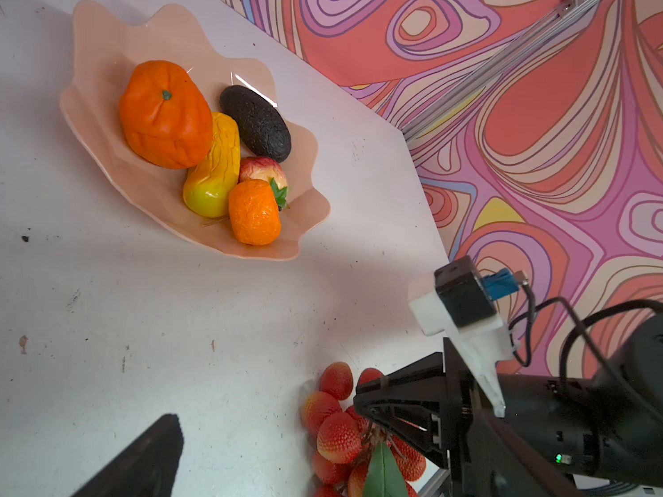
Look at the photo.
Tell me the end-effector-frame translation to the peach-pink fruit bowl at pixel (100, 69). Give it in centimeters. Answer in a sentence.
The arm brings its fingertips to the peach-pink fruit bowl at pixel (100, 69) by translating the gripper 17.4 centimetres left, 11.0 centimetres up and 22.0 centimetres forward.

